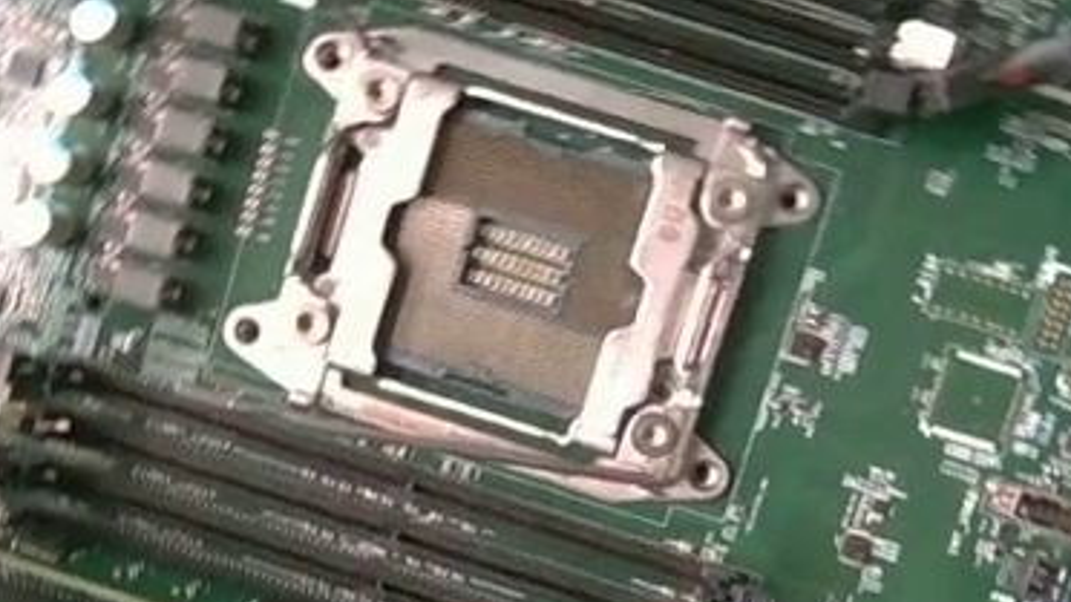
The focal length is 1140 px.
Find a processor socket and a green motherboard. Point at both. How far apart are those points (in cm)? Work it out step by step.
Processor socket: at (528, 234), depth ≈ 22.0 cm
Green motherboard: at (804, 488), depth ≈ 22.2 cm
Difference in the image plane ≈ 7.3 cm
Depth difference = 22.2 − 22.0 = 0.2 cm
Total distance = √(difference in the image plane² + depth difference²) = √(7.3² + 0.2²) = 7.3 cm
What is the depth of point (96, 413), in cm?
22.7
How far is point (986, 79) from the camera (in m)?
0.193
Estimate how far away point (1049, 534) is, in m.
0.219
